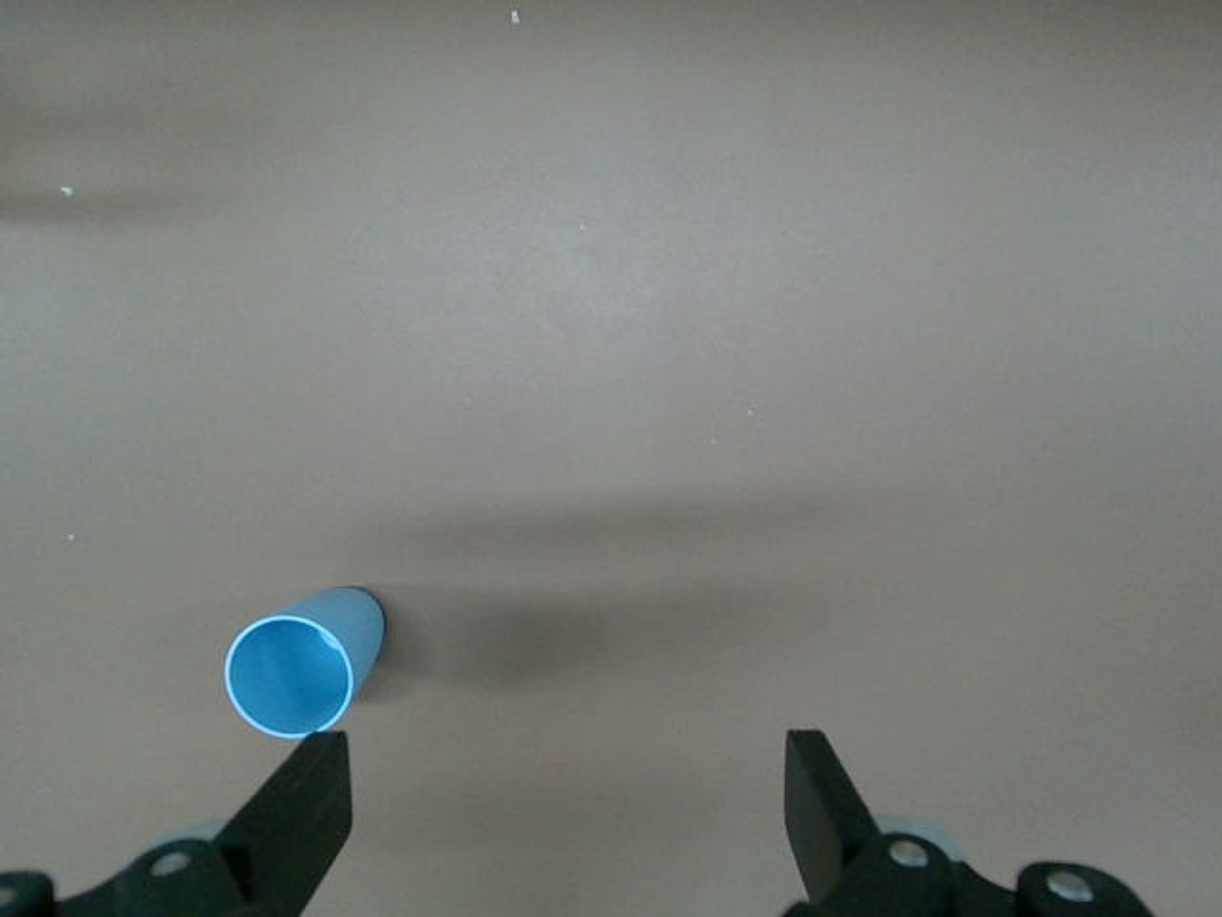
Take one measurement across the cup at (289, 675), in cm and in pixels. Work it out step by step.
Real size ~ 10.9 cm
Edges: (233, 704), (383, 629)
Size in pixels = sqrt((383 - 233)**2 + (704 - 629)**2) = 168 px
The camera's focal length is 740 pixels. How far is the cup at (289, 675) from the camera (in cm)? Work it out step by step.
Depth = focal length * real size / size in pixels = 740 * 10.9 / 168 = 48.0 cm
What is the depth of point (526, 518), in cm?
54.6
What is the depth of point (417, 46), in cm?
49.4
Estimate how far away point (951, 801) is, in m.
0.587
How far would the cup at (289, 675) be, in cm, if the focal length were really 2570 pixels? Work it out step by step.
Depth = focal length * real size / size in pixels = 2570 * 10.9 / 168 = 166.7 cm
